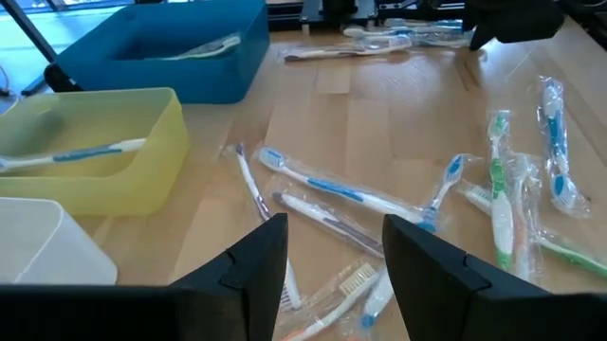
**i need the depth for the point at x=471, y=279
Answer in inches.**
2.4

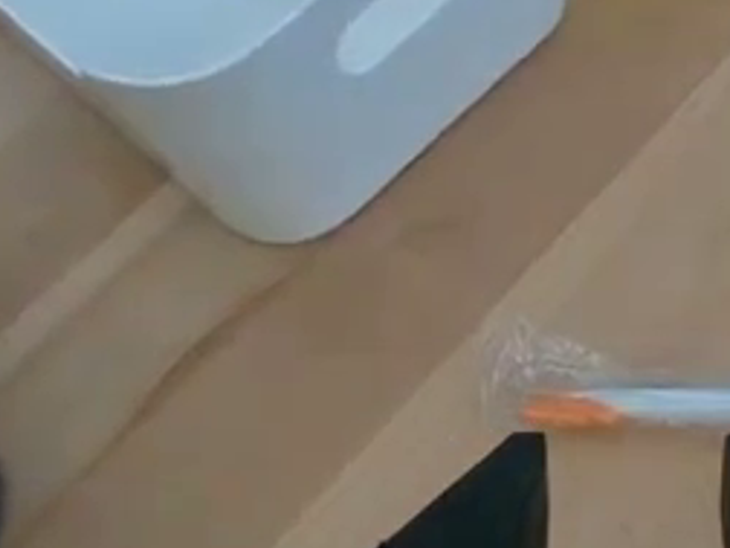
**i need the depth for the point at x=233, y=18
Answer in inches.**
11.3

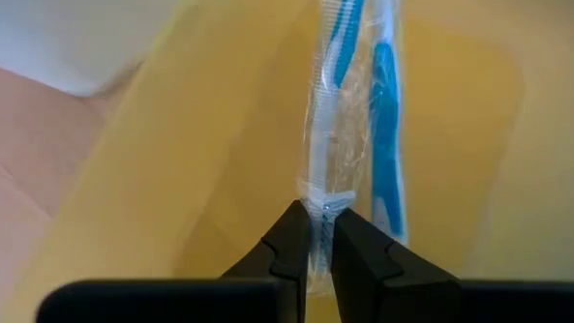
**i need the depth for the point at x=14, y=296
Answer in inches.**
5.3

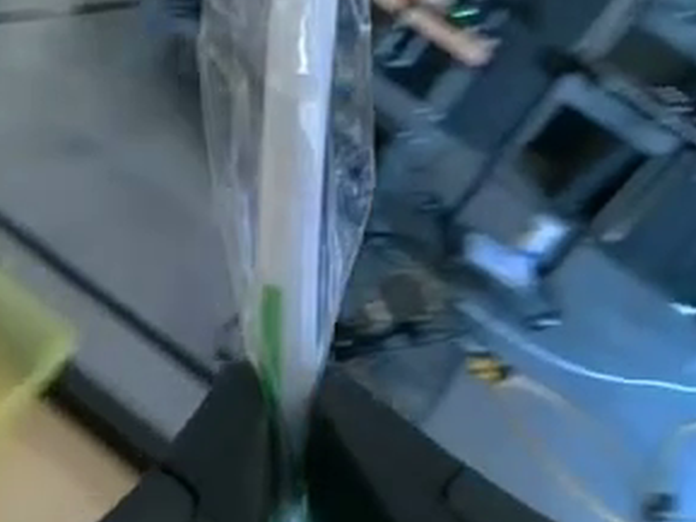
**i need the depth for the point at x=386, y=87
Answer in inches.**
113.7

